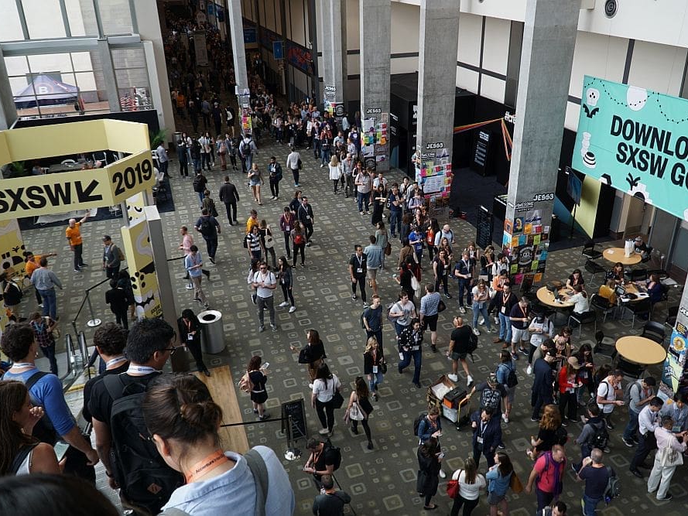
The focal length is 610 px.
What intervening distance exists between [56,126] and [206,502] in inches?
391

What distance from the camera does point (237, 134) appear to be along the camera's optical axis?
1106 inches

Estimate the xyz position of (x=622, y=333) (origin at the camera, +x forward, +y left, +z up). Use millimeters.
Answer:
(12076, -5570, -1501)

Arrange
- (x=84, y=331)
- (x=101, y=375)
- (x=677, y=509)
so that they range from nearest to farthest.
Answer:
(x=101, y=375) < (x=677, y=509) < (x=84, y=331)

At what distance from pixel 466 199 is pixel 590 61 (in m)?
5.68

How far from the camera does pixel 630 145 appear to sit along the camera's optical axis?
38.8 ft

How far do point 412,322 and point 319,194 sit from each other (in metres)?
10.3

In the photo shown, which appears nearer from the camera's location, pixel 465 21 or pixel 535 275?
pixel 535 275

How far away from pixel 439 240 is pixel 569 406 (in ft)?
17.4

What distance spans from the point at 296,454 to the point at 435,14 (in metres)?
12.7

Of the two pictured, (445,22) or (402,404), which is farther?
(445,22)

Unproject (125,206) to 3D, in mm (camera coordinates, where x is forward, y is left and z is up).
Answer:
(10554, 3761, 893)

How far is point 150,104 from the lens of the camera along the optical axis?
78.8 ft

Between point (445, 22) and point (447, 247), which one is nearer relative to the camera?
point (447, 247)

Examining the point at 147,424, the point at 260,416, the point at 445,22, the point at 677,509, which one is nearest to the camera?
the point at 147,424

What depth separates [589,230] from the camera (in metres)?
16.1

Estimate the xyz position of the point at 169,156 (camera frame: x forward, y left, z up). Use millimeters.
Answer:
(24647, 7015, 4086)

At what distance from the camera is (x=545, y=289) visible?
12451 mm

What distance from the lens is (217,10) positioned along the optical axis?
46.9m

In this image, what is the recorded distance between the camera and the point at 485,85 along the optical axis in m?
20.5

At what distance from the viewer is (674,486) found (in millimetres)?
8512

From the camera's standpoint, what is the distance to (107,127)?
10874mm

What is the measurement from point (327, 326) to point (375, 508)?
481 centimetres
